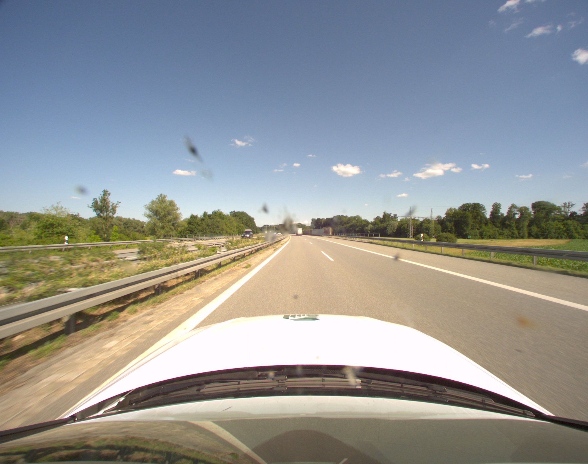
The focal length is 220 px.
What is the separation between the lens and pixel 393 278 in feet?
23.3

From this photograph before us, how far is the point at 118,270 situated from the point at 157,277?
70cm

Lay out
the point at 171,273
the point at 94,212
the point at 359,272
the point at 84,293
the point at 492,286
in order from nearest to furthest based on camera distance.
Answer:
the point at 84,293 → the point at 171,273 → the point at 492,286 → the point at 359,272 → the point at 94,212

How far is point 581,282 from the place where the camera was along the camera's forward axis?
600 centimetres

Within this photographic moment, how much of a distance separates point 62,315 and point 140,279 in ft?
4.57

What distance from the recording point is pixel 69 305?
2.88 meters

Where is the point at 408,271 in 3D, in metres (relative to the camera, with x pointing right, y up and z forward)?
(4.14, -1.50, 8.26)

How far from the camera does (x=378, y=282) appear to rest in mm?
6525

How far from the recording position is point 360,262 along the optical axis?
11.0 m

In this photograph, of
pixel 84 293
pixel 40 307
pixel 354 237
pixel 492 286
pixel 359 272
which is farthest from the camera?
pixel 354 237

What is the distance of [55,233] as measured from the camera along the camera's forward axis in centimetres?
2271

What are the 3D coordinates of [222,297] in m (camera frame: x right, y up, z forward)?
(-1.82, -1.59, 5.27)

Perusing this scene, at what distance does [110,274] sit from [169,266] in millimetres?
1622

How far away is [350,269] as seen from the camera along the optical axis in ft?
29.3

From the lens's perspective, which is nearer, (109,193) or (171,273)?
(171,273)

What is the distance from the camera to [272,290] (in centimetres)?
573

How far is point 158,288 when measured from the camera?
5581 millimetres

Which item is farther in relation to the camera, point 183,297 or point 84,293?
point 183,297

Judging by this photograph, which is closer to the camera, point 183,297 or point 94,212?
point 183,297

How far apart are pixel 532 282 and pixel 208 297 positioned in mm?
8679

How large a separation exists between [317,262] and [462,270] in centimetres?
586

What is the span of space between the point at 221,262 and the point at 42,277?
238 inches

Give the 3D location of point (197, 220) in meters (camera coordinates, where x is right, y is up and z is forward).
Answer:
(-34.14, 3.51, 74.64)
